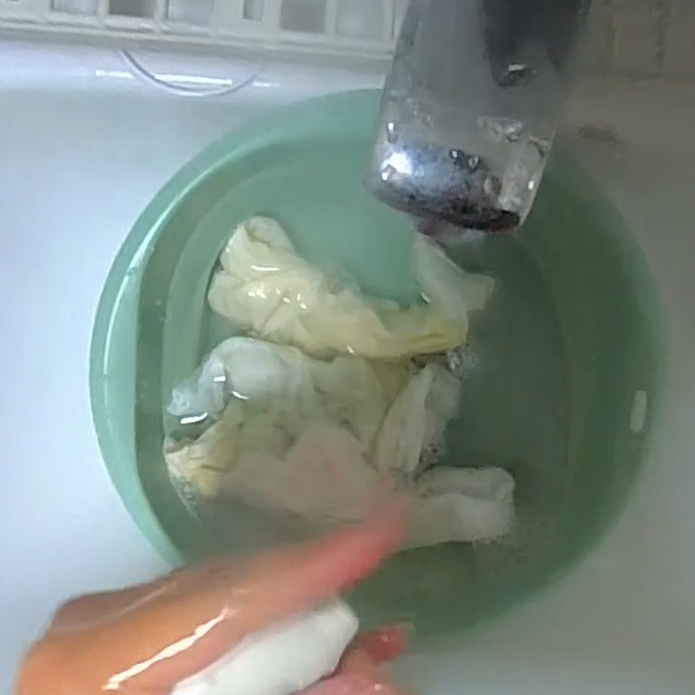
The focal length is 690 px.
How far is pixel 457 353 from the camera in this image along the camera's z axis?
0.35 m

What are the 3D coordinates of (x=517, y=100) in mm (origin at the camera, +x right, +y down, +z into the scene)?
(39, -57, 161)

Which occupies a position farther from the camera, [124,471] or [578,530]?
[578,530]

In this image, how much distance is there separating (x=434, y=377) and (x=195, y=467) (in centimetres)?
12.6

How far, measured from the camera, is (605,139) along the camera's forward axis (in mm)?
297

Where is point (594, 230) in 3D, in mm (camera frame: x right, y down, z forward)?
(114, -54, 319)

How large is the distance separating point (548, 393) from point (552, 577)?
93mm

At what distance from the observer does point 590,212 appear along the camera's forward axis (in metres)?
0.32

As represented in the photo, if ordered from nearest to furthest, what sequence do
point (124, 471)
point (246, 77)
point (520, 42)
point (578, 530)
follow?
1. point (520, 42)
2. point (246, 77)
3. point (124, 471)
4. point (578, 530)

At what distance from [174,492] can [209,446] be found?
1.11 inches

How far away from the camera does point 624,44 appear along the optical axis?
0.29m

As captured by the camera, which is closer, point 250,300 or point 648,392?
point 648,392

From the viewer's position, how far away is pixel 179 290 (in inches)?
13.06

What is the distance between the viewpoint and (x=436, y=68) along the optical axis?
0.524 feet

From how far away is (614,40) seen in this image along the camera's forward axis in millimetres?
286

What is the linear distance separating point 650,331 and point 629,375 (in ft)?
0.08

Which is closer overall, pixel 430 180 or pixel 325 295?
pixel 430 180

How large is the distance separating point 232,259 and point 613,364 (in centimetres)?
19.1

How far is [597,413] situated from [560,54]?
0.709ft

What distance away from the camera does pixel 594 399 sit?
339mm

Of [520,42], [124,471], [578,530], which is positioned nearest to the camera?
[520,42]

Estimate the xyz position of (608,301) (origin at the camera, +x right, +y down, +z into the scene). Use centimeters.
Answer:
(12.2, -2.2, 32.5)

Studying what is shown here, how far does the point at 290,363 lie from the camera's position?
13.66 inches
